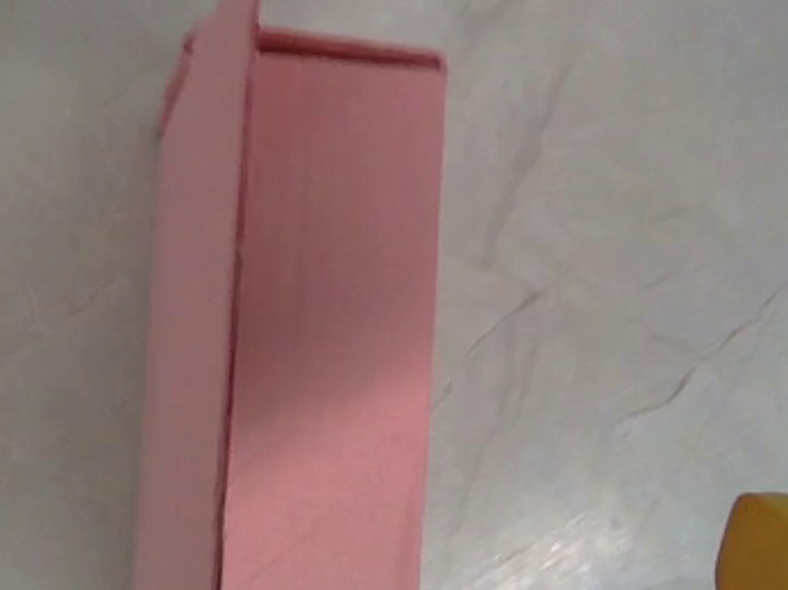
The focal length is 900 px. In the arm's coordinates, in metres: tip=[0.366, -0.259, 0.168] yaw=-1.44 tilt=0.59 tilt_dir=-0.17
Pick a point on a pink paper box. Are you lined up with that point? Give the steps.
Pink paper box: pixel (291, 318)
Going straight down, the gripper lands at: (214, 474)
Gap right in the image ≈ 0.011 m
Gap up in the image ≈ 0.023 m
Image right, in the arm's axes = (cos(yaw), sin(yaw)) = (cos(-1.44), sin(-1.44)) = (0.130, -0.991)
Image up, in the arm's axes = (-sin(yaw), cos(yaw)) = (0.991, 0.130)
Move = gap right × image right + gap up × image up = 0.011 × (0.130, -0.991) + 0.023 × (0.991, 0.130) = (0.024, -0.008) m
Goal = tip + move = (0.366, -0.259) + (0.024, -0.008) = (0.390, -0.267) m
Distance to move = √(0.024² + (-0.008)²) = 0.025 m
Lined up (within 0.02 m)? 0.025 ≥ 0.02, so no
